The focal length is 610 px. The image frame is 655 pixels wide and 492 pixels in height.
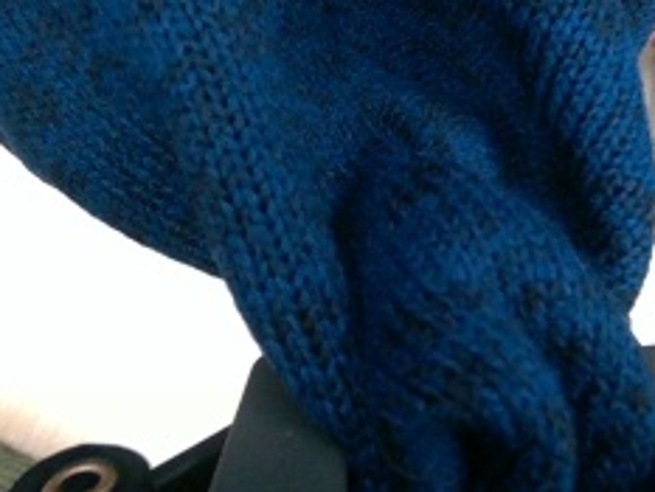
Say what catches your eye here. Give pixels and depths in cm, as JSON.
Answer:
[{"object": "blue knit", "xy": [394, 217], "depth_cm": 6.7}]

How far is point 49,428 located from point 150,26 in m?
0.379

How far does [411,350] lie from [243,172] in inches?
1.02

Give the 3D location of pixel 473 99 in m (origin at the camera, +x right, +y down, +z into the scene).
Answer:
(0.018, -0.018, 0.074)

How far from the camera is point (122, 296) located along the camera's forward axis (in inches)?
15.84

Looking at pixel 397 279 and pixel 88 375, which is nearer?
pixel 397 279

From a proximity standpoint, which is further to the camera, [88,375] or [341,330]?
[88,375]

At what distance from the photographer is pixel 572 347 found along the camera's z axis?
0.200 feet

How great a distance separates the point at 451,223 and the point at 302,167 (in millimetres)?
18

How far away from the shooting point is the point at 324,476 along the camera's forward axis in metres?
0.061

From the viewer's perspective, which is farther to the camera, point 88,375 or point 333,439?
point 88,375

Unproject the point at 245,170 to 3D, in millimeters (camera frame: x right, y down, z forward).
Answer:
(-8, -8, 67)

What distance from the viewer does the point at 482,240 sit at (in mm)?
63

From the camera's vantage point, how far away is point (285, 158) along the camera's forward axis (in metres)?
0.068

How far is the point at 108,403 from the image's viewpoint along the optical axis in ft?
1.281

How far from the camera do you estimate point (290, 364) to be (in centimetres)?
6.7

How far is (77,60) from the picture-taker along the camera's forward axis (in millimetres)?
77
